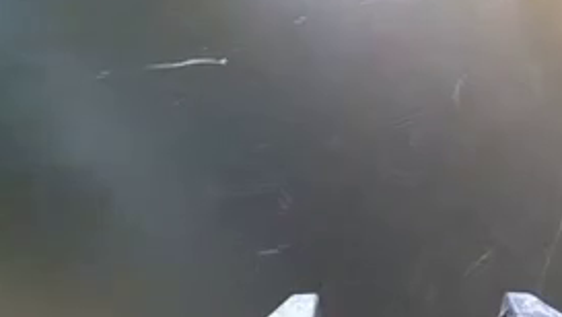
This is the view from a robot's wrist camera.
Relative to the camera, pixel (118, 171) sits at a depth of 314 millimetres.
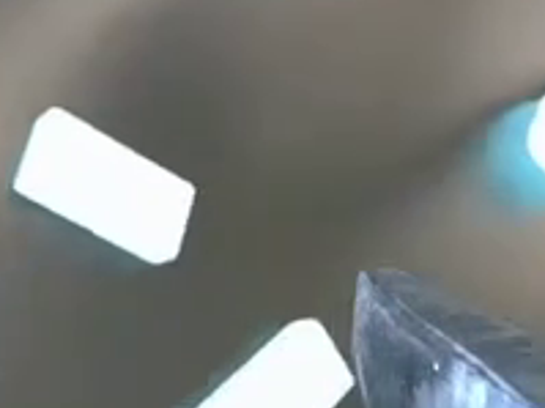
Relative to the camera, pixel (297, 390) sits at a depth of 352 millimetres.
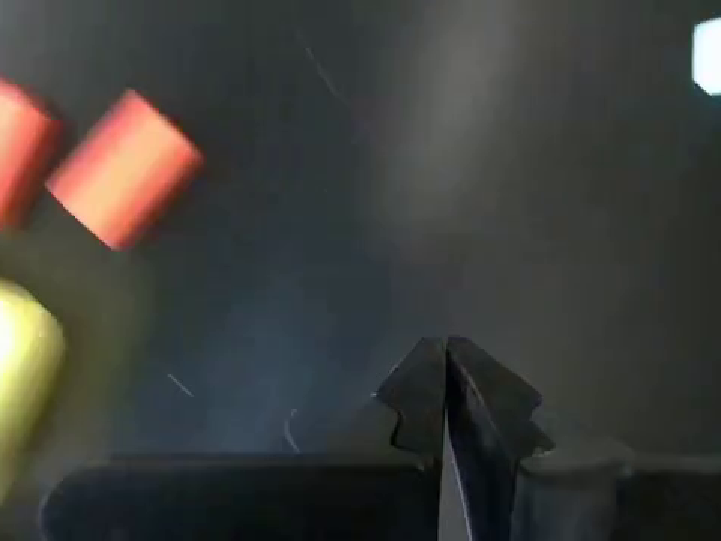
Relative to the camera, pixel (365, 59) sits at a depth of 240 millimetres.
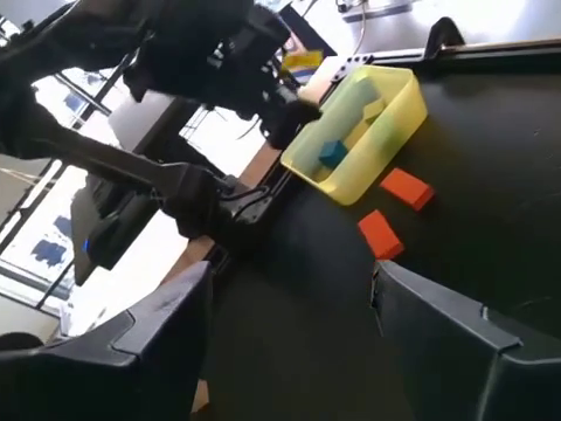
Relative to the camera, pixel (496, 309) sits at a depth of 335 millimetres.
